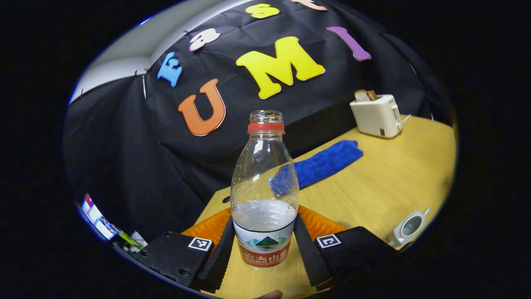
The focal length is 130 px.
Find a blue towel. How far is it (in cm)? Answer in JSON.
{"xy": [330, 160], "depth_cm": 41.0}
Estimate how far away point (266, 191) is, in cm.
9.1
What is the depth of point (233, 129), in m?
0.597
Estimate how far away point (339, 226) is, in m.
0.078
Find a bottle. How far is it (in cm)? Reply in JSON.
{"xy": [264, 184], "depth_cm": 9.1}
